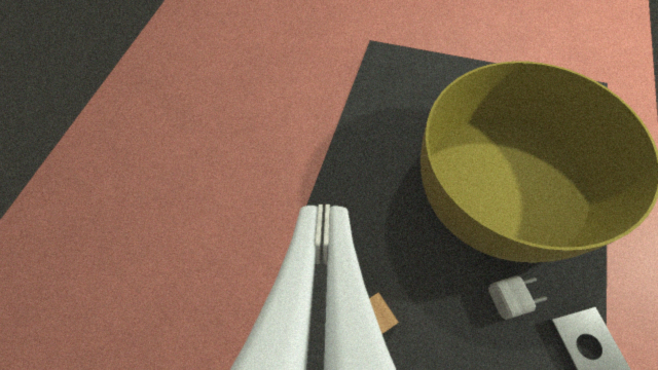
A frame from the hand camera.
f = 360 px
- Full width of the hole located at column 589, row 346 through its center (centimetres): 2.2
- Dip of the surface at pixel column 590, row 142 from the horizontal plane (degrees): 77
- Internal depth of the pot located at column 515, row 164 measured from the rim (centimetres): 8.2
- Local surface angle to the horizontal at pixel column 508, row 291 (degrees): 1
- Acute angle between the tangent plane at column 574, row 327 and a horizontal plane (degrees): 0
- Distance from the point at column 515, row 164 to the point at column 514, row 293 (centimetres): 15.6
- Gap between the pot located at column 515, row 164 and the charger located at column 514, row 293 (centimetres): 1.4
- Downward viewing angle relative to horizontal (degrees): 63
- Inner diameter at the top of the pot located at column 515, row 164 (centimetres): 20.3
